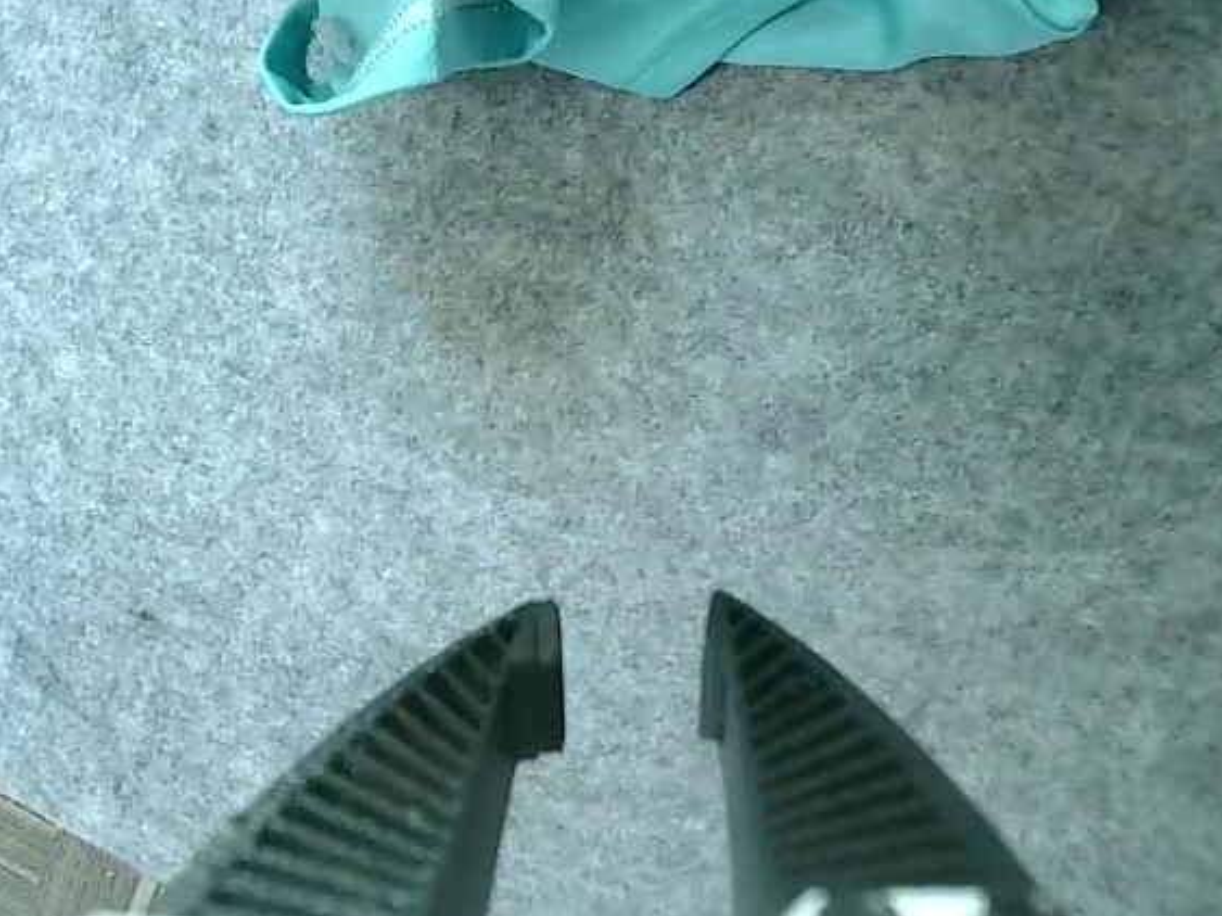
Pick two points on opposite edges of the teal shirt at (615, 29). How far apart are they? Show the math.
Real span ≈ 16.9 cm
Edge pixels: (274, 29), (1084, 29)
Span in the image = 1084 − 274 = 810 px
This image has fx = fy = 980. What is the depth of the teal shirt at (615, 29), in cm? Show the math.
Depth = focal length × real span / span in the image = 980 × 16.9 / 810 = 20.4 cm
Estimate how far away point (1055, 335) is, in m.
0.24
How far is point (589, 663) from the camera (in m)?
0.27
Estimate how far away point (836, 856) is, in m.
0.09
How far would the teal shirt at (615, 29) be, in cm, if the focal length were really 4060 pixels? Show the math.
Depth = focal length × real span / span in the image = 4060 × 16.9 / 810 = 84.7 cm
